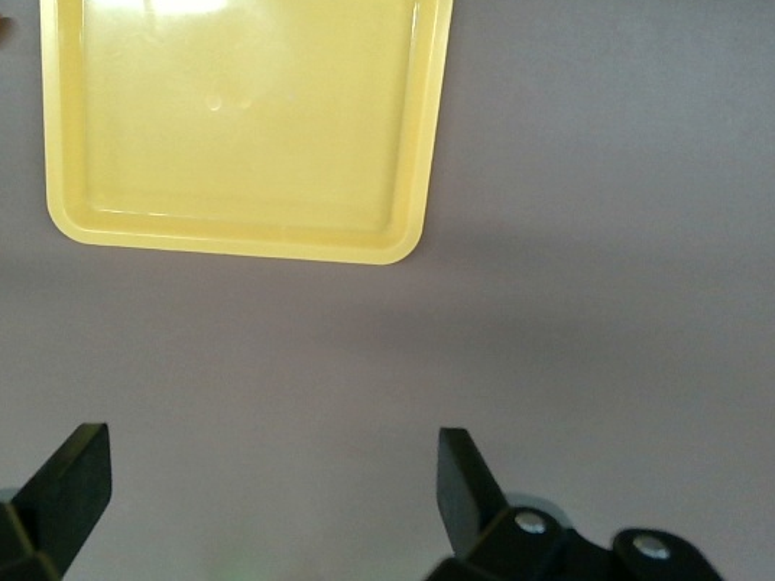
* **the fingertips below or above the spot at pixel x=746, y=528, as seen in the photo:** above
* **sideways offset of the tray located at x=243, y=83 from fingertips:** 0.050m to the left
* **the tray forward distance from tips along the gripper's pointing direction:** 0.351m
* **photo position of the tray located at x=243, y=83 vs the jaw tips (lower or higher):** higher
